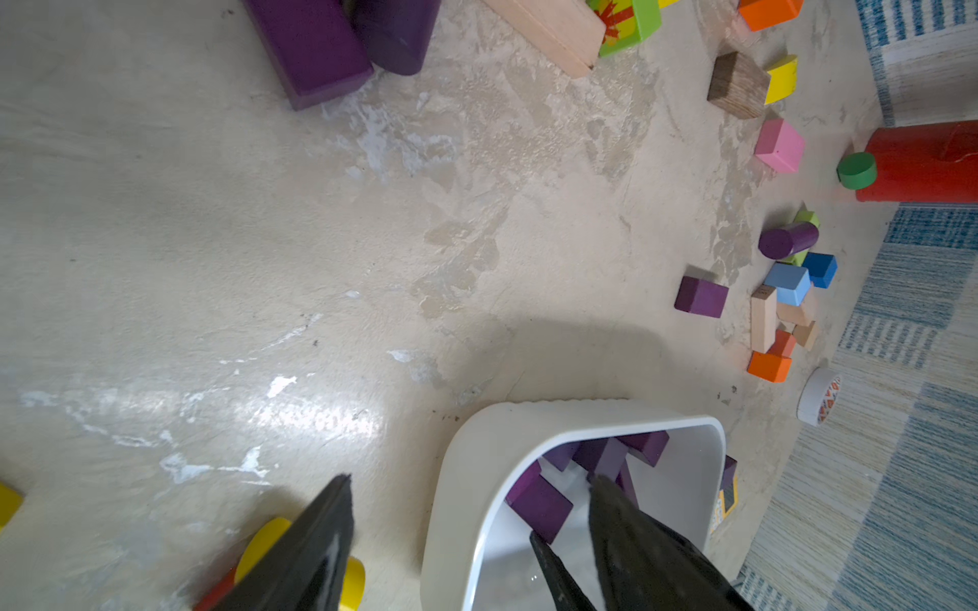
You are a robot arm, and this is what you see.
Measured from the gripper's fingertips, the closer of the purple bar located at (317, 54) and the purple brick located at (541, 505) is the purple bar.
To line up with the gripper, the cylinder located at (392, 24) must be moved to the right in this image.
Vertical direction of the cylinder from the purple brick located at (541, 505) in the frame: up
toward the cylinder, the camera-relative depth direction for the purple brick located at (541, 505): closer
